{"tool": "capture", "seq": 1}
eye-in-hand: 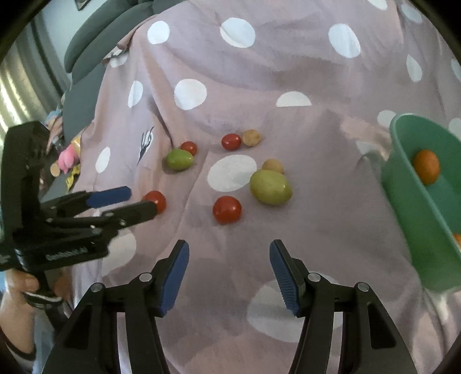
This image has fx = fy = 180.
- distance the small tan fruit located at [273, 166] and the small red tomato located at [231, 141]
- They're about 92mm apart.
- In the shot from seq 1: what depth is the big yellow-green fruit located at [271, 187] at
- 163mm from the camera.
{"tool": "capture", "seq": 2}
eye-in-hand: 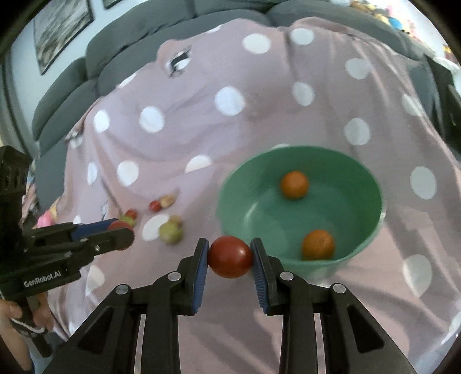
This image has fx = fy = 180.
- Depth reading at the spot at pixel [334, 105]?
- 336mm, roughly.
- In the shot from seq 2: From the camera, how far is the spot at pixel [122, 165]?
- It's roughly 412mm from the lens.
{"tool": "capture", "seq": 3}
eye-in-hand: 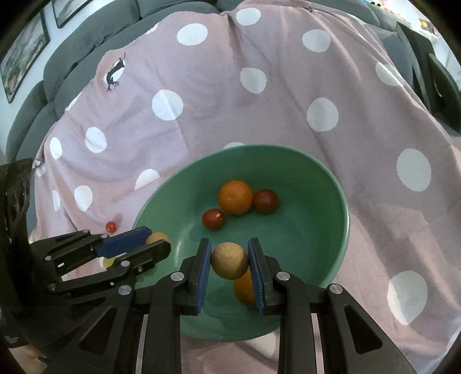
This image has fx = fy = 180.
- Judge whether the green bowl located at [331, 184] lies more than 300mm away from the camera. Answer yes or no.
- no
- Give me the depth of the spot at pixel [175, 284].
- 72mm.
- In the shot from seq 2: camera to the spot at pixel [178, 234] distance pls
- It's 279mm away.
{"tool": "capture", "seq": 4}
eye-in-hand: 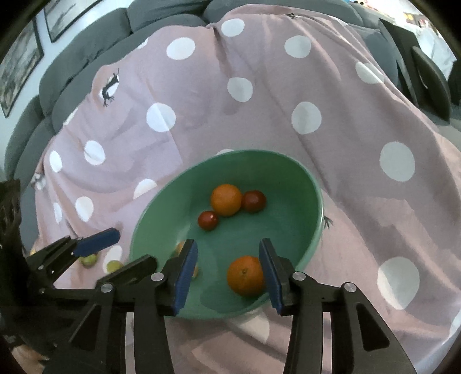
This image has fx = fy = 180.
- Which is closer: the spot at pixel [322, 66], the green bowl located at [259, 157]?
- I'd say the green bowl located at [259, 157].
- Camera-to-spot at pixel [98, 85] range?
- Somewhere near 302mm.
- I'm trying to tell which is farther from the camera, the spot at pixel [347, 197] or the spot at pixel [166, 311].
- The spot at pixel [347, 197] is more distant.
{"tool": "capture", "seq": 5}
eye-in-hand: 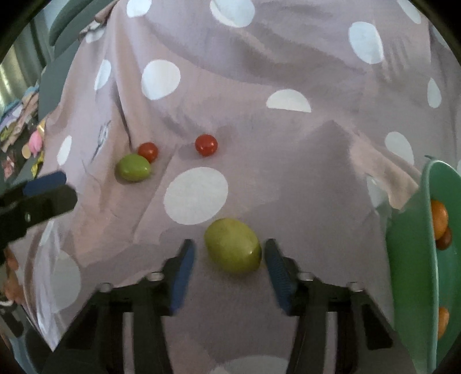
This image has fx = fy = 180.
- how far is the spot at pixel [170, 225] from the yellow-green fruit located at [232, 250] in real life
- Approximately 77mm.
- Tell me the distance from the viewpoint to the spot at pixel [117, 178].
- It's about 191mm away.
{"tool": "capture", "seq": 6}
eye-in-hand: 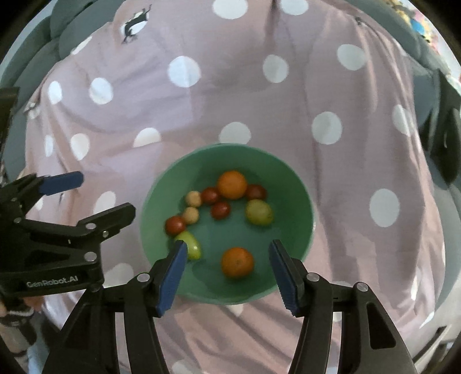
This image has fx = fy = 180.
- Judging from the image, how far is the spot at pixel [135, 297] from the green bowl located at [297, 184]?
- Estimated: 205mm.
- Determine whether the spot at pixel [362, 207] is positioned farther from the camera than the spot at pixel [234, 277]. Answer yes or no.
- yes
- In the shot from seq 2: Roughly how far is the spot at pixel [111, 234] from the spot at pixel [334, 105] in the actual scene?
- That's roughly 488mm.
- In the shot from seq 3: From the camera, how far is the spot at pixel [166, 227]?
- Roughly 212mm.
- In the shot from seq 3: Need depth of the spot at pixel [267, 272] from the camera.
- About 82mm from the camera.
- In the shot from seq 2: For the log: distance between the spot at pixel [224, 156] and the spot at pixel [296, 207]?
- approx 236mm
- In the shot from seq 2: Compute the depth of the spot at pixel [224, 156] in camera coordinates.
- 434mm or so.
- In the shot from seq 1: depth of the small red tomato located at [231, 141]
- It's roughly 254mm from the lens.
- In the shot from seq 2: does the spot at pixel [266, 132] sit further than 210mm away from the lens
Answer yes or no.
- yes
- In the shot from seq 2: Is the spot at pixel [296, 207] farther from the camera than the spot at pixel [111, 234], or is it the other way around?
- The spot at pixel [296, 207] is deeper.
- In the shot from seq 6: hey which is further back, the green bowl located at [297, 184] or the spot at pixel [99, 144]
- It would be the spot at pixel [99, 144].
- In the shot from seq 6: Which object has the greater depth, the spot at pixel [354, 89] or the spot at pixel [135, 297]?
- The spot at pixel [354, 89] is the more distant one.
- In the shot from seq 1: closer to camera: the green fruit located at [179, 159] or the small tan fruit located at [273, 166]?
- The small tan fruit, by the look of it.
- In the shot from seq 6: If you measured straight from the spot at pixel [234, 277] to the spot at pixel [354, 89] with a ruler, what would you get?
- Looks like 397mm.
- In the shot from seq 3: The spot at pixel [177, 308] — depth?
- I'd say 62mm.
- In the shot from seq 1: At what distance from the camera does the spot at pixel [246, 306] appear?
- Its depth is about 102mm.
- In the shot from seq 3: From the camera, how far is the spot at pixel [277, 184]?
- Depth: 212mm.
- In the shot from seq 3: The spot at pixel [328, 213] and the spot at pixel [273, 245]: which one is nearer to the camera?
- It's the spot at pixel [328, 213].
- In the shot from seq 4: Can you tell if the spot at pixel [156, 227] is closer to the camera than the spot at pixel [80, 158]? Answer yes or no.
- yes
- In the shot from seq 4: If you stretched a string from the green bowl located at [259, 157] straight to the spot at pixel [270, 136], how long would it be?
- They're about 159mm apart.
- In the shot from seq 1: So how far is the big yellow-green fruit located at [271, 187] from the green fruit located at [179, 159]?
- They're about 151mm apart.
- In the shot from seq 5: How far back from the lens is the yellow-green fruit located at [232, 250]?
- The yellow-green fruit located at [232, 250] sits about 111mm away.
